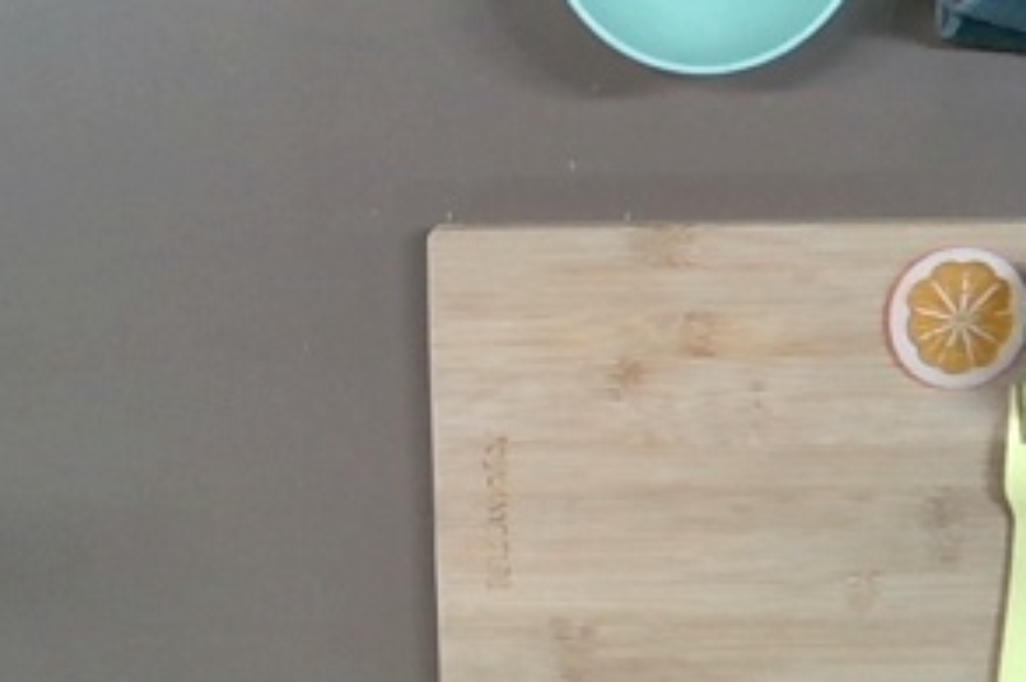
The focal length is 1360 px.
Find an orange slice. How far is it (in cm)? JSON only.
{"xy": [957, 313], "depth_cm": 54.4}
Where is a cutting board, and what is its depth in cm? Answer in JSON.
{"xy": [723, 536], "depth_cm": 57.0}
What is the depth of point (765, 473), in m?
0.565
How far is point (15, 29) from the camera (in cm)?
56.0
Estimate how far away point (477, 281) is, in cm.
55.7
